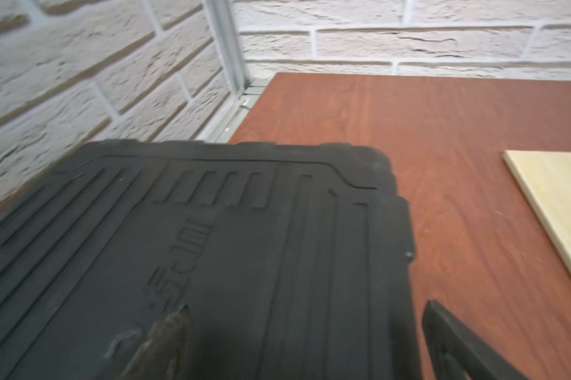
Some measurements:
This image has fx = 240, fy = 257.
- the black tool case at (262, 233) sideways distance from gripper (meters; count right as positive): -0.027
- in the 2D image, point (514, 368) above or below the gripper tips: below
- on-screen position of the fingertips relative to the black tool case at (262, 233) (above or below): below
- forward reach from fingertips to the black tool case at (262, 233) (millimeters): 45
